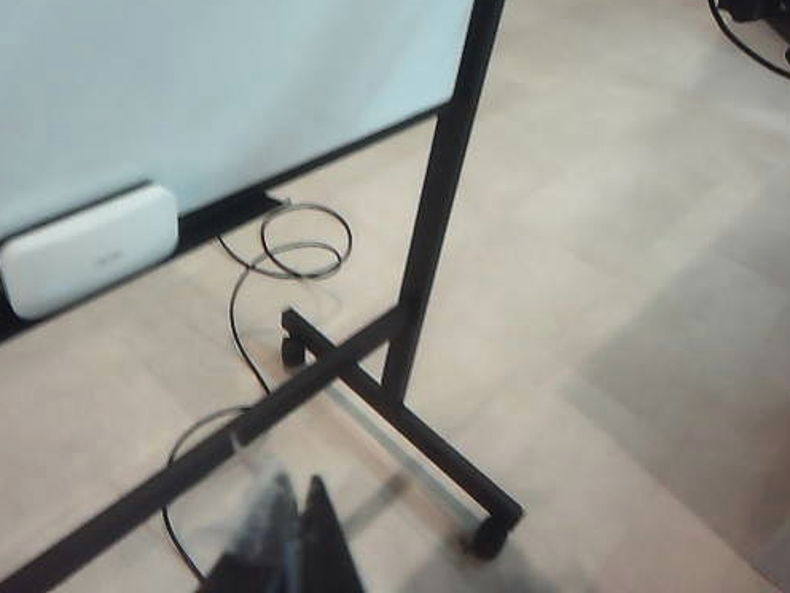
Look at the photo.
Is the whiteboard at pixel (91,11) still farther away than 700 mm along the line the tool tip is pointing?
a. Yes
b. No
b.
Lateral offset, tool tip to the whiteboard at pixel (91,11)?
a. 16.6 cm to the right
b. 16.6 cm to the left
b.
